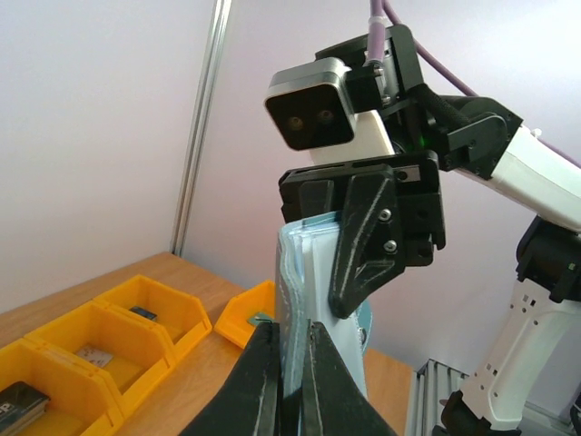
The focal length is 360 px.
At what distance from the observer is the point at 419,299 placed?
802 mm

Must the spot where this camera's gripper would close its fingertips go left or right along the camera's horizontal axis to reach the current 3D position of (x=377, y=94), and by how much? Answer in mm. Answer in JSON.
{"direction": "right", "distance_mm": 46}

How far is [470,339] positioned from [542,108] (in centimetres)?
49.3

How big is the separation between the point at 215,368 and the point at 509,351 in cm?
45.8

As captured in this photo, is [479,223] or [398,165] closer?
[398,165]

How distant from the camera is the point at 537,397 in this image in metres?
0.733

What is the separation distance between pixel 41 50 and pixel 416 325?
0.886 m

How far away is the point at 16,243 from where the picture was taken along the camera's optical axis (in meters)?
0.605

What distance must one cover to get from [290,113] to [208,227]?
81.9 cm

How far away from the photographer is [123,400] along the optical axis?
46.3cm

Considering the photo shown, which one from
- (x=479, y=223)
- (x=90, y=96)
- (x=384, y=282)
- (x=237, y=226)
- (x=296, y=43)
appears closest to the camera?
(x=384, y=282)

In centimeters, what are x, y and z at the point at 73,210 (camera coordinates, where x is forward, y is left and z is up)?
(68.4, 41.7, 1.0)

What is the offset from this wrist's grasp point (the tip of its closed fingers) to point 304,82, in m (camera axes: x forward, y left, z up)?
(0.086, -0.008, 0.102)

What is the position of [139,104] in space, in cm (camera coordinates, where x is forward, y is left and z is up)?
(73.8, 31.0, 23.1)

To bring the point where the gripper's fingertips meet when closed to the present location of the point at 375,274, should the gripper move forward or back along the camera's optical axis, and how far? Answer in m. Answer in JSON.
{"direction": "forward", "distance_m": 0.099}

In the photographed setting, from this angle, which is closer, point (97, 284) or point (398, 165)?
point (398, 165)

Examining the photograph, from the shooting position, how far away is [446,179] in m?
0.737

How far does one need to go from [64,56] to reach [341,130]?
1.904 ft

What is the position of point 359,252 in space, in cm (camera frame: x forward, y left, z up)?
(17.3, -3.5, -1.8)

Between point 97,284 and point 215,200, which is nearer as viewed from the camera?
point 97,284

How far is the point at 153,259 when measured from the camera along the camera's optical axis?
0.940 meters

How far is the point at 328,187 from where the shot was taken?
20.4cm

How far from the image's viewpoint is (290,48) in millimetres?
809

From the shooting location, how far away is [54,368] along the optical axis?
0.463 metres

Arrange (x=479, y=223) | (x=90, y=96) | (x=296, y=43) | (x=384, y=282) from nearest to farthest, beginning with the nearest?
(x=384, y=282), (x=90, y=96), (x=479, y=223), (x=296, y=43)

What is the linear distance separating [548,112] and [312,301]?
2.373 feet

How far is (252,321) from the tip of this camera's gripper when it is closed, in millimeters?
717
